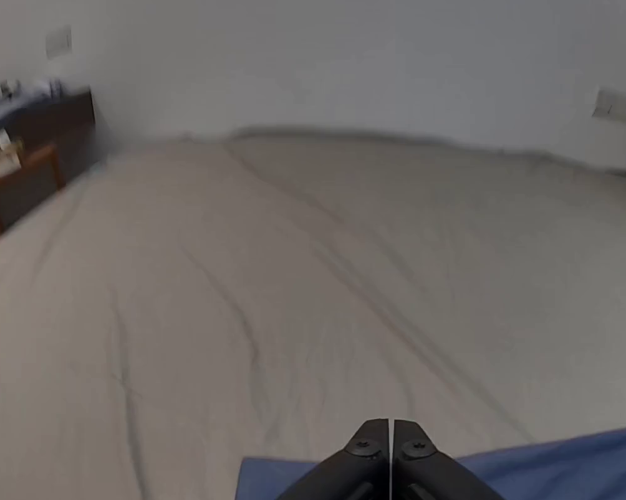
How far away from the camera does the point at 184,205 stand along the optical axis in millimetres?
723

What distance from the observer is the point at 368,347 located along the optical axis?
37.6 centimetres

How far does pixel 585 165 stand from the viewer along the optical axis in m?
1.00

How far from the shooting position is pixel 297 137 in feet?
3.71

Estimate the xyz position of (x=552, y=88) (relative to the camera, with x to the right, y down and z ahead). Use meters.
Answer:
(0.765, -0.565, 0.915)

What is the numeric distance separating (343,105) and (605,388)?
1.07 meters

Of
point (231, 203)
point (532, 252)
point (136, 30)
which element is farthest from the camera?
point (136, 30)

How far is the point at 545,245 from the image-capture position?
0.54 m

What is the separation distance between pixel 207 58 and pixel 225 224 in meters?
0.79

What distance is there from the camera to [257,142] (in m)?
1.11

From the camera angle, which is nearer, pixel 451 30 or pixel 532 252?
pixel 532 252

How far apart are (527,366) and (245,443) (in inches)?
12.01

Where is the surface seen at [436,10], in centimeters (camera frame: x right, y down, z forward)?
(33.7, -74.9, 89.1)

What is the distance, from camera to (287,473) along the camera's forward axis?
259mm

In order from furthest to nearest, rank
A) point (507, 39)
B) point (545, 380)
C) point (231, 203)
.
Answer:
point (507, 39) → point (231, 203) → point (545, 380)

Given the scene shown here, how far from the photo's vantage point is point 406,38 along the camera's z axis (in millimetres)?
957

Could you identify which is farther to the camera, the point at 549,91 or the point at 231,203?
the point at 549,91

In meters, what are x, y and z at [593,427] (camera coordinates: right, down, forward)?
(0.270, 0.181, 0.245)

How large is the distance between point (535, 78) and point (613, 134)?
38.7cm

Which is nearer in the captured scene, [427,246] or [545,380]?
[545,380]

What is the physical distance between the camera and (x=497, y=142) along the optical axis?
106.5 cm

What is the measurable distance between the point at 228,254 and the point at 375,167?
478 mm
